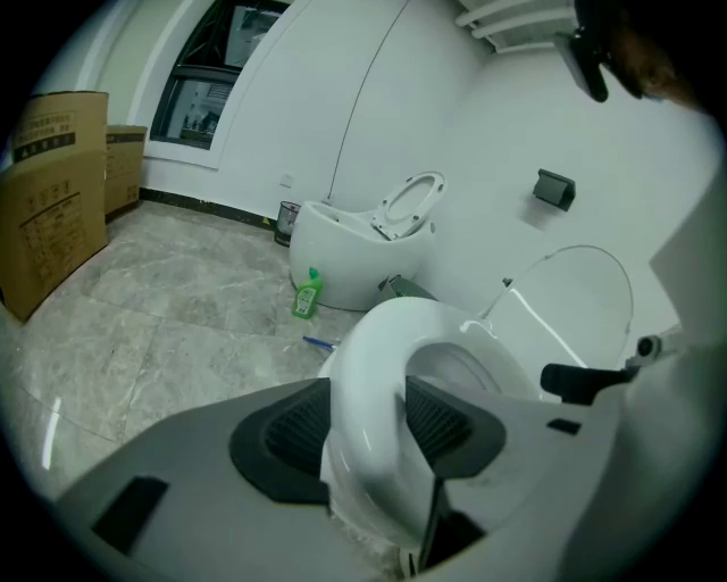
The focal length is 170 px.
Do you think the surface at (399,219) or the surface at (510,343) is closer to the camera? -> the surface at (510,343)
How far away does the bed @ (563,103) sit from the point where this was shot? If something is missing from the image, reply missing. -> missing
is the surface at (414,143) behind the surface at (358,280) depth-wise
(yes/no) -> yes
